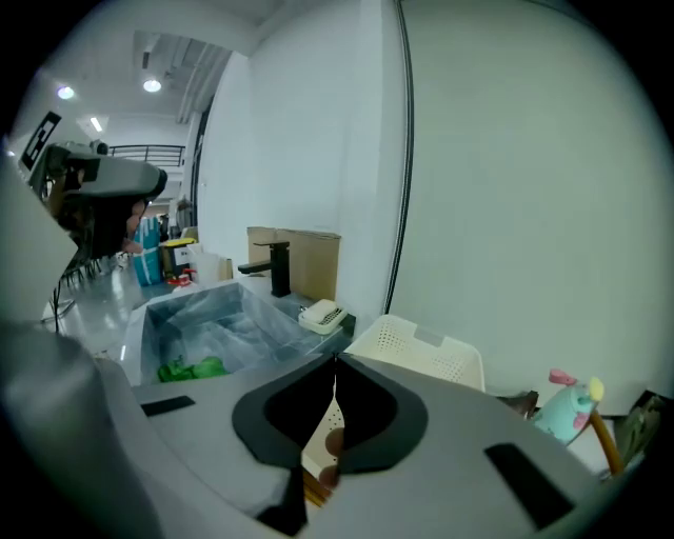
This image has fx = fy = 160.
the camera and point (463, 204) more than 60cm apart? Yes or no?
no

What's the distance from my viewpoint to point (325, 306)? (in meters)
0.40m

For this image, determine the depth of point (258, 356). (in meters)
0.40m

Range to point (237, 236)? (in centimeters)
91cm

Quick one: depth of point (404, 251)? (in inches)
21in

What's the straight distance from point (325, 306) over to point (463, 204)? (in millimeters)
522mm

